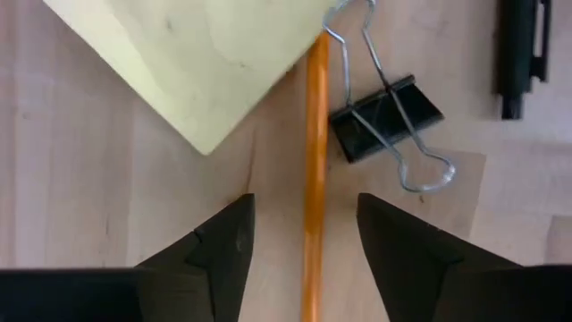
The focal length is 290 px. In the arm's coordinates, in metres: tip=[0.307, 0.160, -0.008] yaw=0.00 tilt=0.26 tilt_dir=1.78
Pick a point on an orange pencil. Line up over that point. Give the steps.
Orange pencil: pixel (312, 161)
Spot straight below the gripper: (312, 208)
Offset right in the image ≈ 0.000 m
Offset up in the image ≈ 0.018 m
Image right, in the arm's axes = (cos(yaw), sin(yaw)) = (cos(0.00), sin(0.00)) = (1.000, 0.000)
Image up, in the arm's axes = (-sin(yaw), cos(yaw)) = (0.000, 1.000)
Move = offset right × image right + offset up × image up = 0.000 × (1.000, 0.000) + 0.018 × (0.000, 1.000) = (0.000, 0.018) m
Target = tip + move = (0.307, 0.160) + (0.000, 0.018) = (0.307, 0.178) m
Distance to move = √(0.000² + 0.018²) = 0.018 m
Lined up before moving (within 0.02 m)? 0.018 < 0.02, so yes
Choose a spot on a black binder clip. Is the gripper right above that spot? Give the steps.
Black binder clip: pixel (384, 116)
Spot straight below the gripper: (312, 208)
Offset right in the image ≈ 0.025 m
Offset up in the image ≈ 0.034 m
Image right, in the arm's axes = (cos(yaw), sin(yaw)) = (cos(0.00), sin(0.00)) = (1.000, 0.000)
Image up, in the arm's axes = (-sin(yaw), cos(yaw)) = (0.000, 1.000)
Move = offset right × image right + offset up × image up = 0.025 × (1.000, 0.000) + 0.034 × (0.000, 1.000) = (0.025, 0.034) m
Target = tip + move = (0.307, 0.160) + (0.025, 0.034) = (0.332, 0.194) m
Distance to move = √(0.025² + 0.034²) = 0.042 m
Lined up (within 0.02 m)? 0.042 ≥ 0.02, so no
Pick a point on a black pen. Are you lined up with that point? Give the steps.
Black pen: pixel (524, 54)
Spot straight below the gripper: (312, 208)
Offset right in the image ≈ 0.072 m
Offset up in the image ≈ 0.055 m
Image right, in the arm's axes = (cos(yaw), sin(yaw)) = (cos(0.00), sin(0.00)) = (1.000, 0.000)
Image up, in the arm's axes = (-sin(yaw), cos(yaw)) = (0.000, 1.000)
Move = offset right × image right + offset up × image up = 0.072 × (1.000, 0.000) + 0.055 × (0.000, 1.000) = (0.072, 0.055) m
Target = tip + move = (0.307, 0.160) + (0.072, 0.055) = (0.379, 0.215) m
Distance to move = √(0.072² + 0.055²) = 0.091 m
Lined up (within 0.02 m)? 0.091 ≥ 0.02, so no
